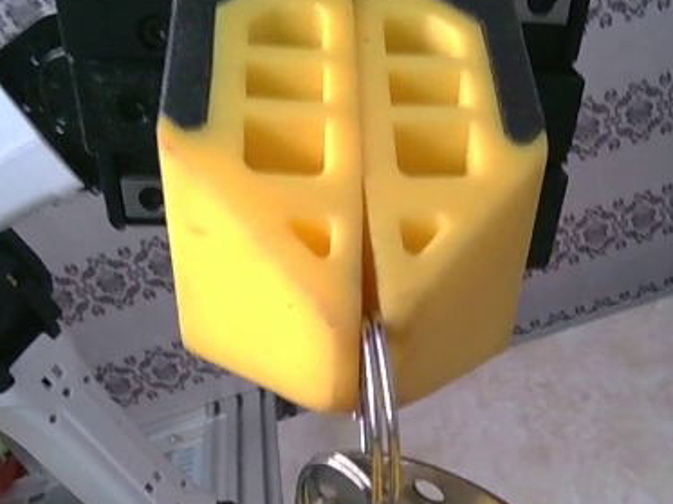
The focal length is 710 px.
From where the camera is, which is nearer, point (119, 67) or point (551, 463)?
point (119, 67)

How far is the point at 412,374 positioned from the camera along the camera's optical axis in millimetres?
85

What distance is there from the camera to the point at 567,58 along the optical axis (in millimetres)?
154

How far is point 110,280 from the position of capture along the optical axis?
790mm

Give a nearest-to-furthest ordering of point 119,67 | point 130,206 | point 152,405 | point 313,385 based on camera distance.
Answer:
point 313,385, point 119,67, point 130,206, point 152,405

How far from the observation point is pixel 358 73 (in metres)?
0.102

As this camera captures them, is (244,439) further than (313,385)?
Yes

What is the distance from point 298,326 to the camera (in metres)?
0.083

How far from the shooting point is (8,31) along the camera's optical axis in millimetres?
658

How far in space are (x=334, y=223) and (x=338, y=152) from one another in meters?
0.011

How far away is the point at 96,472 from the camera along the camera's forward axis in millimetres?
465

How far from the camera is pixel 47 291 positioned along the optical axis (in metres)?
0.453

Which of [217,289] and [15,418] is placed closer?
[217,289]

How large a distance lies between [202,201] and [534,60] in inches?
3.73

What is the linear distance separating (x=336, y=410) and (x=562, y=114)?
9.6 centimetres

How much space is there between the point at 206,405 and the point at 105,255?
0.760 feet

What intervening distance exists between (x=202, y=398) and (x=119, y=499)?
0.406 m

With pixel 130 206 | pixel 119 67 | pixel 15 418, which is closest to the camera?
pixel 119 67

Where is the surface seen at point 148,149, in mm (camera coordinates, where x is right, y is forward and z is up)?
(-39, 154, 21)

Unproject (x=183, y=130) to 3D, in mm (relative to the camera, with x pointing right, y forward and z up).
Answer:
(-19, 92, 15)

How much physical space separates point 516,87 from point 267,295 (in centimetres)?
4.7

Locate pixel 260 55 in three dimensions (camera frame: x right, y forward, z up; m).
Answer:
(-0.010, 0.102, 0.027)

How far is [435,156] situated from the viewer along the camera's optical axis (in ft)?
0.320
